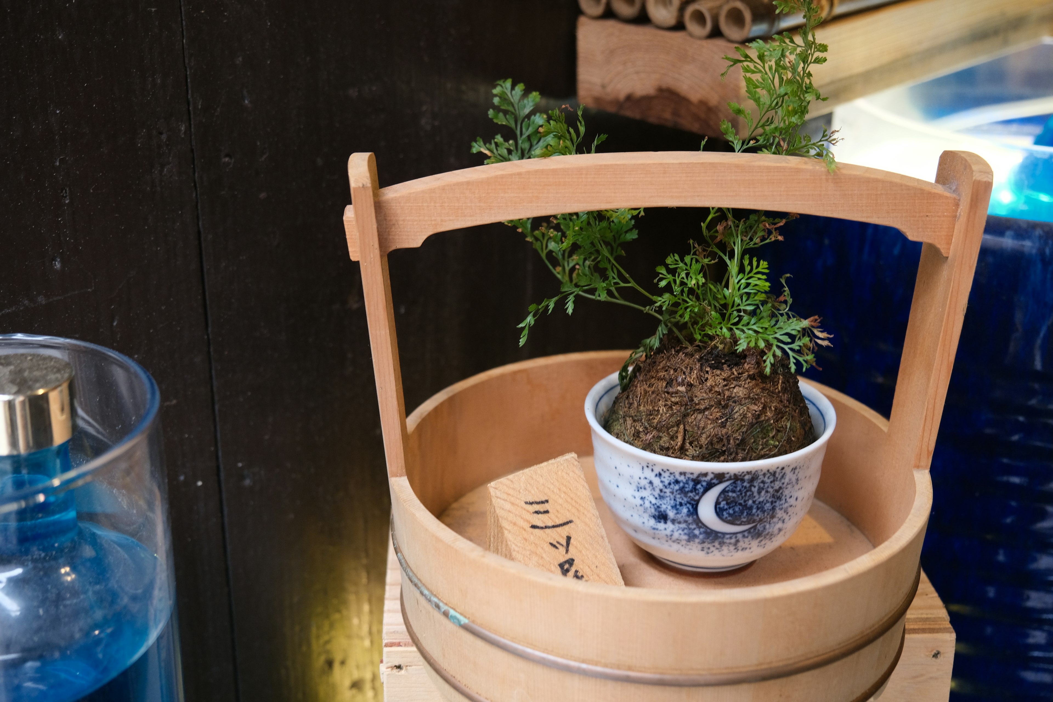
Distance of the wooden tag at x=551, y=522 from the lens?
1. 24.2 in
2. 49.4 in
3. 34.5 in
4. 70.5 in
1
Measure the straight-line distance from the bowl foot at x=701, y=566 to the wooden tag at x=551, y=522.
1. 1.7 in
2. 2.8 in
2
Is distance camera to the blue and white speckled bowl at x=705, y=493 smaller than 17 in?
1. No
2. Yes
1
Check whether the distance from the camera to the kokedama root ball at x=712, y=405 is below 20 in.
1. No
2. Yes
1
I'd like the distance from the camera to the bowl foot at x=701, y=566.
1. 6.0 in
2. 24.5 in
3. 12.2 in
2
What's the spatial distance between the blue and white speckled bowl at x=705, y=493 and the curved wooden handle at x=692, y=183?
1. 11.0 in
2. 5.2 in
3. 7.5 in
2
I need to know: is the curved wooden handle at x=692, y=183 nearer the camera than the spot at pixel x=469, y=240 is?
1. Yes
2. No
1
